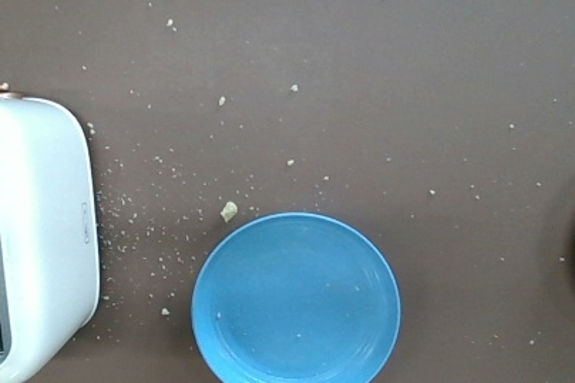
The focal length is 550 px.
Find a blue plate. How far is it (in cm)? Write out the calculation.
Pixel: (298, 298)
Opposite edges: (192, 311), (399, 311)
Span in the image = 399 - 192 = 207 px
Physical span ≈ 19.7 cm
Distance from the camera = focal length · physical span / span in the image = 550 · 19.7 / 207 = 52.3 cm
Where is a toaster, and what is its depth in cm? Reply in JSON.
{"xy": [0, 161], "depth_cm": 38.0}
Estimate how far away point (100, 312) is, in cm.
56.6
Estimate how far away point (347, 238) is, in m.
0.517
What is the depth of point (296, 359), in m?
0.553
